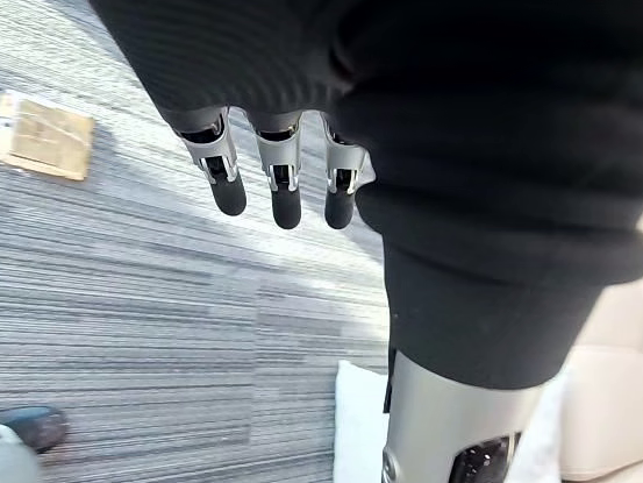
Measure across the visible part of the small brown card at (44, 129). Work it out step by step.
True span ≈ 10.3 cm
Edges: (34, 170), (51, 102)
Apparent span = √((51 - 34)² + (170 - 102)²) = 70 px
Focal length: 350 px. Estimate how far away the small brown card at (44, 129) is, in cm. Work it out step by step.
Distance = focal length × true span / apparent span = 350 × 10.3 / 70 = 51.5 cm
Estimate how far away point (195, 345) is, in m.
0.565
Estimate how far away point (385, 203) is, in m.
0.064
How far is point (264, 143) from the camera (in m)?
0.143
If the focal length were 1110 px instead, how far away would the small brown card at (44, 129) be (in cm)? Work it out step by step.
Distance = focal length × true span / apparent span = 1110 × 10.3 / 70 = 163.3 cm
